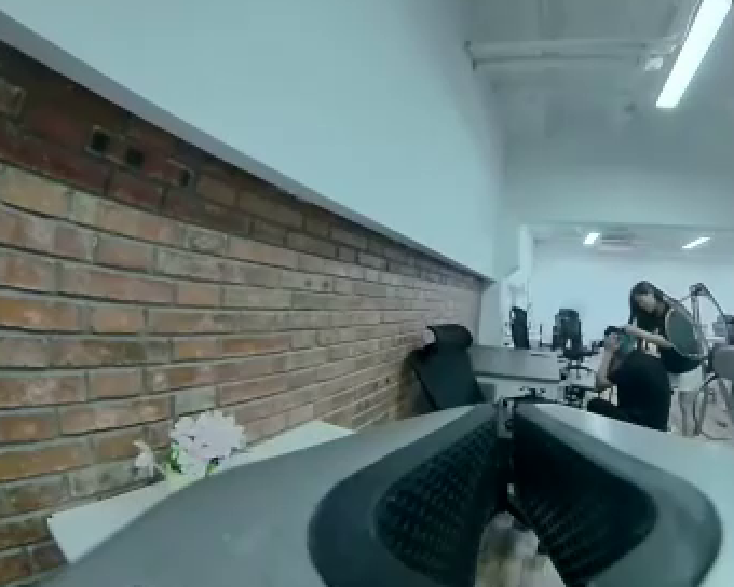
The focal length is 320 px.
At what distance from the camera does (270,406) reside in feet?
3.178

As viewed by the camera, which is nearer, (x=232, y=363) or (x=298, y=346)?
(x=232, y=363)

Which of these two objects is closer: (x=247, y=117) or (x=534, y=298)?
(x=247, y=117)

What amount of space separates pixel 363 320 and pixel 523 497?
4.174ft

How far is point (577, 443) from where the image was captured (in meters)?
0.071

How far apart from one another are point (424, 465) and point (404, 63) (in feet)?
4.532

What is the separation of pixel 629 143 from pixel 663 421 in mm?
2820

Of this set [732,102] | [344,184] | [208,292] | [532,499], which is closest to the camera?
[532,499]

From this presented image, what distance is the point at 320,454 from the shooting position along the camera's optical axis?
0.290ft

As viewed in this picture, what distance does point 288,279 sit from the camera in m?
0.995

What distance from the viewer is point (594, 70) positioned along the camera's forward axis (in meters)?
1.773

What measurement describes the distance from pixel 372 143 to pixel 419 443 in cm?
107.3

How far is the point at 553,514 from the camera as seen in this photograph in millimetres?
79

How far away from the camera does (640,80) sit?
1652 mm

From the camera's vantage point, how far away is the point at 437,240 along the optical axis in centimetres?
163.7

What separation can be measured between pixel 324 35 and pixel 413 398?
1.727 m

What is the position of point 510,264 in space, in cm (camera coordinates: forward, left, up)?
(319.9, -149.0, 29.2)

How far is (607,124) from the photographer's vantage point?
8.269 ft

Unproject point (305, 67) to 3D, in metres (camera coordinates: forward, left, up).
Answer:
(0.716, 0.185, 0.528)

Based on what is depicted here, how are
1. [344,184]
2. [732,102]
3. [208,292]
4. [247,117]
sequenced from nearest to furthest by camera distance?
[247,117] → [208,292] → [344,184] → [732,102]

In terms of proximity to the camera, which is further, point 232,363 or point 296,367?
point 296,367

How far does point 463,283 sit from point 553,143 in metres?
1.960

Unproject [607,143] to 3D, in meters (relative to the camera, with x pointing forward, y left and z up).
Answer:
(2.540, -2.443, 1.603)
